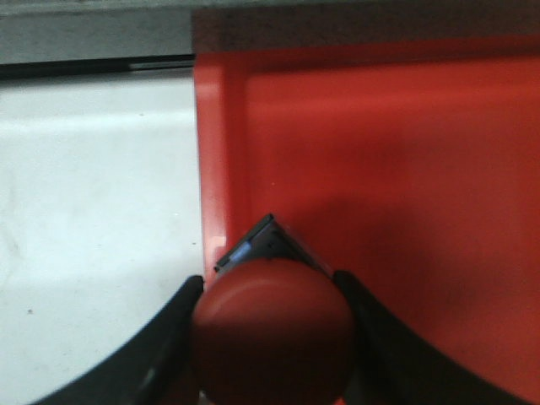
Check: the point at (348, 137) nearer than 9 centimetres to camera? Nope.
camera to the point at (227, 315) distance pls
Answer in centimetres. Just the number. 8.3
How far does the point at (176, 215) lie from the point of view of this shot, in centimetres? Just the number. 22.4
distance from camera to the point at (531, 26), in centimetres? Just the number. 17.5
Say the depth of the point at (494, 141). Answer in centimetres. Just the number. 23.5
